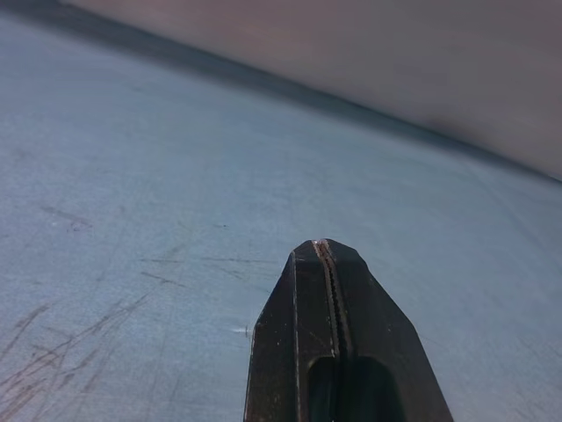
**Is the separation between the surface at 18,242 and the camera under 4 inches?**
No

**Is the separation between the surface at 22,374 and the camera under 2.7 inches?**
No

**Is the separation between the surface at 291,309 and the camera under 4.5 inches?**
Yes

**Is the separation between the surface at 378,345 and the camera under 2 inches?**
No

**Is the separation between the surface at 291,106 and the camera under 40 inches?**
Yes

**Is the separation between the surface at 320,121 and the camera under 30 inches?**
Yes

